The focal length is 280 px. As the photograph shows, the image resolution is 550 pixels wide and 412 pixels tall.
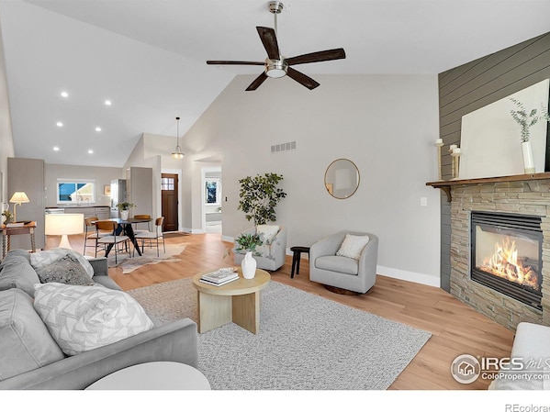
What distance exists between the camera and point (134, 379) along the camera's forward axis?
1.06 meters

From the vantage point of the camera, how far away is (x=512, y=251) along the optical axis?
8.88ft

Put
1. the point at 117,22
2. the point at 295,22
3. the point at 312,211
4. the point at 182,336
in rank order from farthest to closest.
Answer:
the point at 312,211
the point at 117,22
the point at 295,22
the point at 182,336

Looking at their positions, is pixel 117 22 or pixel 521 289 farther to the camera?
pixel 117 22

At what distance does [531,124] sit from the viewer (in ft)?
7.80

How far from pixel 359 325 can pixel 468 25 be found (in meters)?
2.97

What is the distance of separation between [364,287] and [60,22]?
240 inches

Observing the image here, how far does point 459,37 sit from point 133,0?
11.6 ft

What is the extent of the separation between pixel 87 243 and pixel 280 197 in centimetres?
512

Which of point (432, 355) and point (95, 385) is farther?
point (432, 355)

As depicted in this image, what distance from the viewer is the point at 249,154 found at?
6443 mm

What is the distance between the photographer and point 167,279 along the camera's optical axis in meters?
4.08

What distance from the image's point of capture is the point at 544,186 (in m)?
2.35

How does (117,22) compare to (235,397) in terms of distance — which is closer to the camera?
(235,397)

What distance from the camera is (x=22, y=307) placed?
116 cm

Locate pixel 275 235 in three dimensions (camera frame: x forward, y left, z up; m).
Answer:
(4.67, -0.01, -0.49)

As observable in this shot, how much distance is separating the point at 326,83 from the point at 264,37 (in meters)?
2.83

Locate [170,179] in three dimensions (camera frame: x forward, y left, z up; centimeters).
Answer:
(911, 346, 88)

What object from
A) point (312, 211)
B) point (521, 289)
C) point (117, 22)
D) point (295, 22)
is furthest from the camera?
point (312, 211)

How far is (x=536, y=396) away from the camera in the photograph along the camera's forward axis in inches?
45.9

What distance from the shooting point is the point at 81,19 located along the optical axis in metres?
4.09

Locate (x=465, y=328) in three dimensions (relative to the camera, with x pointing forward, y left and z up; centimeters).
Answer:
(261, -177, -114)

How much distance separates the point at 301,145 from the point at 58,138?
725cm
